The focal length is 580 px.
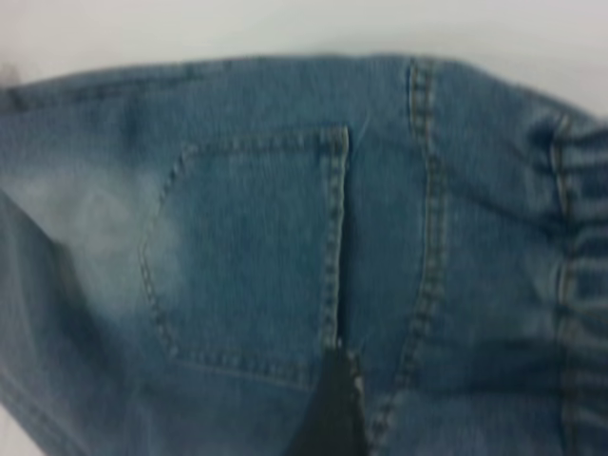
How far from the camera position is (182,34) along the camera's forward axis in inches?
12.64

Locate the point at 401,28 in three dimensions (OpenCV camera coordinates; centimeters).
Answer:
(4.5, -9.0, 25.4)

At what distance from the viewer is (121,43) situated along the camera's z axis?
0.347 meters

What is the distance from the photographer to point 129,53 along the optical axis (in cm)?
34.2

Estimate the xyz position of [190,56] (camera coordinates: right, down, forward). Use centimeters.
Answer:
(-5.9, -9.6, 31.7)

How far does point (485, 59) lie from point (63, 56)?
270mm

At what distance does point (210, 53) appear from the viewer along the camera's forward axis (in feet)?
1.016

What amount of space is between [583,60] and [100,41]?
0.896 feet

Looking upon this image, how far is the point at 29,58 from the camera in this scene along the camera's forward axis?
0.393m

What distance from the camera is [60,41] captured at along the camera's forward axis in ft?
1.243

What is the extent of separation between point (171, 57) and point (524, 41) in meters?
0.188

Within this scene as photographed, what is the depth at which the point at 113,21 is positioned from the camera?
35.2 cm

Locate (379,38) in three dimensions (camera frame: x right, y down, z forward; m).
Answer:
(0.036, -0.087, 0.259)

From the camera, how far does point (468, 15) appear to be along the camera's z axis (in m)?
0.239

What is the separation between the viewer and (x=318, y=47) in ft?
0.901
